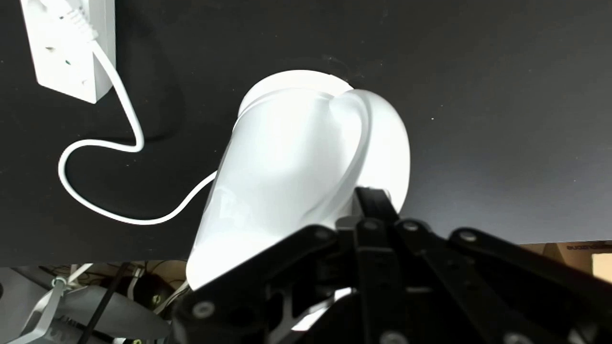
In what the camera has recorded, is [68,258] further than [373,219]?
Yes

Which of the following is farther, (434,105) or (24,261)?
(24,261)

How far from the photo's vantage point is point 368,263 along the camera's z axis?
0.098m

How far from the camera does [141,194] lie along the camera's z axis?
464mm

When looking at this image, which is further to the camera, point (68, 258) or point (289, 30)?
point (68, 258)

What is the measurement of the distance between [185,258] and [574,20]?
0.567 meters

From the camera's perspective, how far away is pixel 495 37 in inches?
10.74

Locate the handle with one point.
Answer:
(389, 145)

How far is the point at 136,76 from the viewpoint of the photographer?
334 millimetres

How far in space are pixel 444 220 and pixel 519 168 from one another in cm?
10.8

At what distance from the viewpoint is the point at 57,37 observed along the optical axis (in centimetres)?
27.9

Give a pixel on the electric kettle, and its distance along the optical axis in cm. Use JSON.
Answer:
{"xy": [274, 165], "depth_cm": 22.9}

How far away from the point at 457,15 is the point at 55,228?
0.618 metres

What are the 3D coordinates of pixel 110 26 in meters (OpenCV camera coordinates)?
(-0.162, -0.121, 0.287)

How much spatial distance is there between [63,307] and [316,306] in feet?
6.764

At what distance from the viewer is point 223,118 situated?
1.174 feet

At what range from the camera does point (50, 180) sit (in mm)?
465

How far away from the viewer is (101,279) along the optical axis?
7.901 feet

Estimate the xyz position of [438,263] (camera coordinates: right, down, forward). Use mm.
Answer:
(37, 25, 99)
